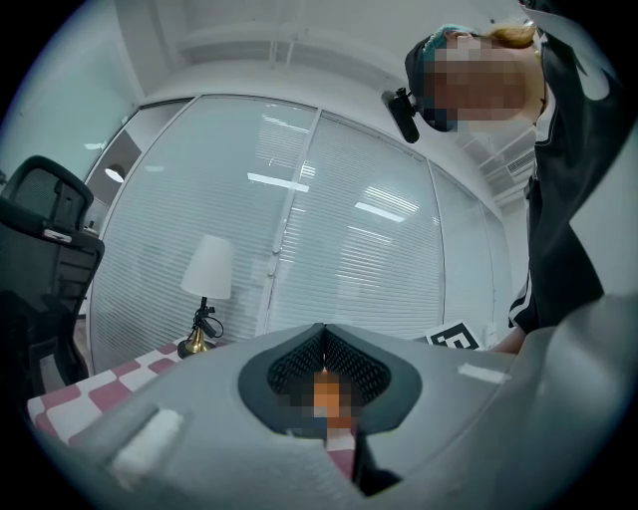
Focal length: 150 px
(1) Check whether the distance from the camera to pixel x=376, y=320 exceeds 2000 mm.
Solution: no
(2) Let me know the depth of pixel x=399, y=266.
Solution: 784 mm
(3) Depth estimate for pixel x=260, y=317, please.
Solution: 558 mm
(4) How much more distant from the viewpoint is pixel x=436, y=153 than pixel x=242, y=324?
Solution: 692 mm
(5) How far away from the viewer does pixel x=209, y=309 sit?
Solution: 398 mm
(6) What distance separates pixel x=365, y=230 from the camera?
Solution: 773 mm
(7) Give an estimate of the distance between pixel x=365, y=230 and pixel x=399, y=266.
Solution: 282 mm
